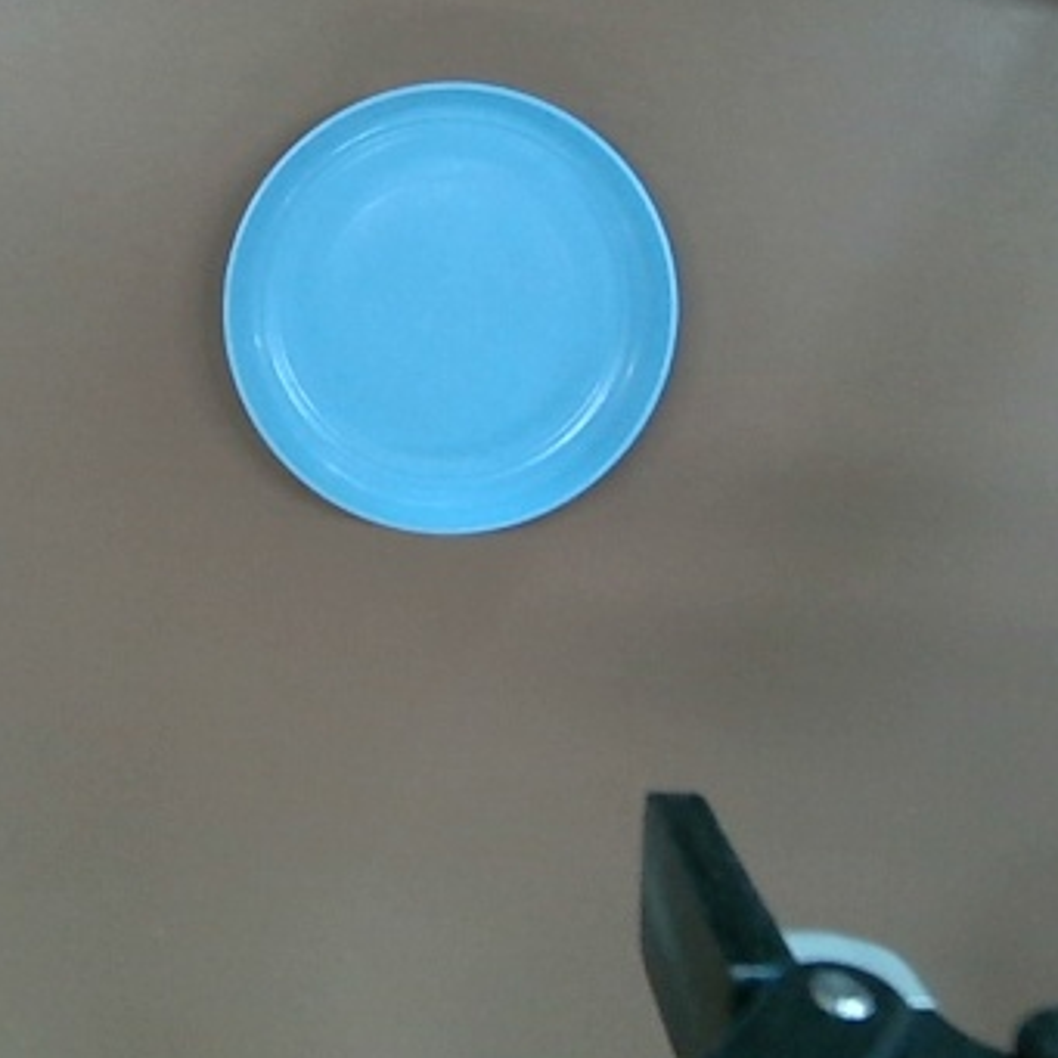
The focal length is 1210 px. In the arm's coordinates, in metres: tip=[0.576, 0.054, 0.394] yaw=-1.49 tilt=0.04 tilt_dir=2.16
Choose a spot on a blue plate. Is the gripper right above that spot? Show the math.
Blue plate: at (451, 271)
Spot straight below the gripper: (381, 397)
Offset right in the picture ~ 0.032 m
Offset up in the picture ~ 0.057 m
Picture right, in the arm's axes = (cos(yaw), sin(yaw)) = (cos(-1.49), sin(-1.49)) = (0.081, -0.997)
Picture up, in the arm's axes = (-sin(yaw), cos(yaw)) = (0.997, 0.081)
Move = offset right * picture right + offset up * picture up = 0.032 * (0.081, -0.997) + 0.057 * (0.997, 0.081) = (0.059, -0.027) m
Goal = tip + move = (0.576, 0.054) + (0.059, -0.027) = (0.635, 0.027) m
Distance to move = sqrt(0.059**2 + (-0.027)**2) = 0.065 m
Lined up (within 0.02 m)? 0.065 >= 0.02, so no
